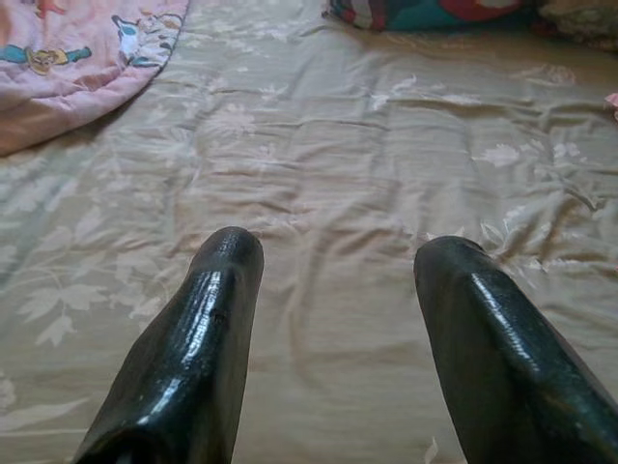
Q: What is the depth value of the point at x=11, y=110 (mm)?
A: 482 mm
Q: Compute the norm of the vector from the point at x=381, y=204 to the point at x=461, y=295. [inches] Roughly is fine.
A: 17 in
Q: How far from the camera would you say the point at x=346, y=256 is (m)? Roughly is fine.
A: 0.44 m
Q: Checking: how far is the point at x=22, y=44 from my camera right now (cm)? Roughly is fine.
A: 62 cm
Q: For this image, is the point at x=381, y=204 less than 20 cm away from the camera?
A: Nope
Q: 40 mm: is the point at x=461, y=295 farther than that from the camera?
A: Yep
